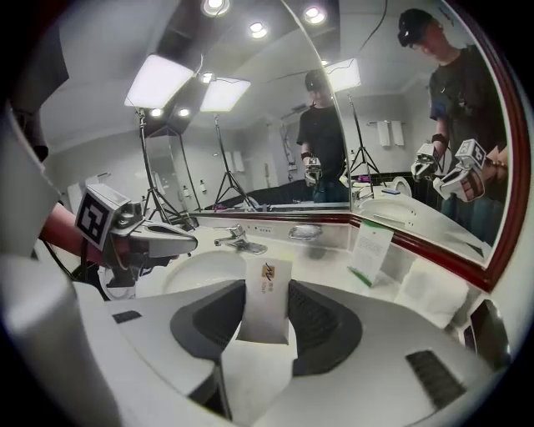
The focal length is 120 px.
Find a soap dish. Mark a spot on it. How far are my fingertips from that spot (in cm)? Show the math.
Where the fingertips would meet: pixel (261, 275), depth ≈ 10.7 cm
Soap dish: pixel (305, 233), depth ≈ 40.6 cm
Forward = object depth - fingertip depth = 40.6 - 10.7 = 29.9 cm
Right of the fingertips ≈ 12.7 cm
Down from the fingertips ≈ 0.3 cm
Straight-line distance = √(forward² + right² + down²) = √(29.9² + 12.7² + 0.3²) = 32.5 cm
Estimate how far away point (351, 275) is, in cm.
28.3
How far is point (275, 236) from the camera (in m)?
0.563
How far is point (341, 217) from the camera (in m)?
0.360
